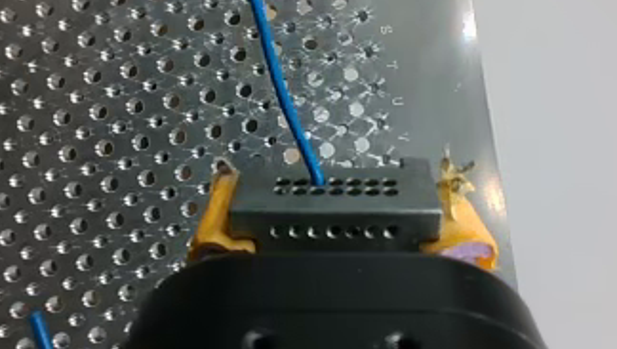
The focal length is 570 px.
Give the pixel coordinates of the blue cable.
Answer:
(271,69)

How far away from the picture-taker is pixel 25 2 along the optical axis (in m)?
0.339

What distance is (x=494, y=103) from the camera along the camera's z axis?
33.6 cm

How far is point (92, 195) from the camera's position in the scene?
0.330 m

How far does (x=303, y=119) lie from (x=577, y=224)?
0.574 ft

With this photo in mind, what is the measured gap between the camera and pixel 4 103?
33.2 cm

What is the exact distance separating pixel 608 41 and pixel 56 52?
32.2 cm

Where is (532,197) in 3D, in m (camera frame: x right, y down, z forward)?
(0.133, 0.014, 0.336)

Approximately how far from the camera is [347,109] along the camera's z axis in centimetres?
33.0

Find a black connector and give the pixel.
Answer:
[330,206]

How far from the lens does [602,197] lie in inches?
13.23

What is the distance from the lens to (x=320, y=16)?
32.8 centimetres

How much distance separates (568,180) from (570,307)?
0.250 feet

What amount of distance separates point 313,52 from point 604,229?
20.3cm

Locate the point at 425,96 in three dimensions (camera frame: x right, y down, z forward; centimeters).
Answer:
(6.8, -4.5, 33.0)

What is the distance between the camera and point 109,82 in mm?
330
